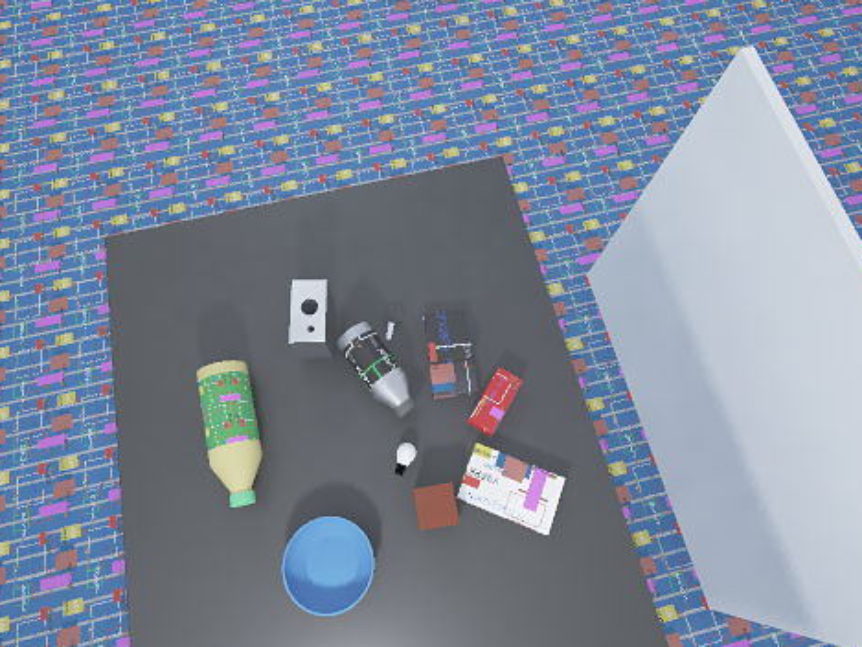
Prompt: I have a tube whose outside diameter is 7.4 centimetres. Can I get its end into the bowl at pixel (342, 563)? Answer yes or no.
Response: Yes.

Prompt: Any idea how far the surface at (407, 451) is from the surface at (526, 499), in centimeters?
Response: About 16.3 centimetres.

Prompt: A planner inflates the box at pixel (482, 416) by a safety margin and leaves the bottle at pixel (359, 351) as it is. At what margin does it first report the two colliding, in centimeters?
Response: About 6.9 centimetres.

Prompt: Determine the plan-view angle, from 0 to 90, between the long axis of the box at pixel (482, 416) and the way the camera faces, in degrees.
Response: About 27 degrees.

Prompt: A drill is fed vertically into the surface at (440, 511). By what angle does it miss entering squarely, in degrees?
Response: About 0 degrees.

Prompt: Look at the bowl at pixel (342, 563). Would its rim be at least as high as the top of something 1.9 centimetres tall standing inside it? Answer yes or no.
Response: Yes.

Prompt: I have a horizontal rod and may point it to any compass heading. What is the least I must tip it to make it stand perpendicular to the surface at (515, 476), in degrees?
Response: About 90 degrees.

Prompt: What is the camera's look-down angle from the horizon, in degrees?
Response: About 71 degrees.

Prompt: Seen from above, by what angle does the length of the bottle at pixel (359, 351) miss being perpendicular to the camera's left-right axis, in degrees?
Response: About 40 degrees.

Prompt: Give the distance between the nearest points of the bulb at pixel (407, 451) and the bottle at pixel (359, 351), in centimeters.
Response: About 3.2 centimetres.

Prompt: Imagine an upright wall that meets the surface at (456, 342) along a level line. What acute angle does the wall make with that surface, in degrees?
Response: About 77 degrees.

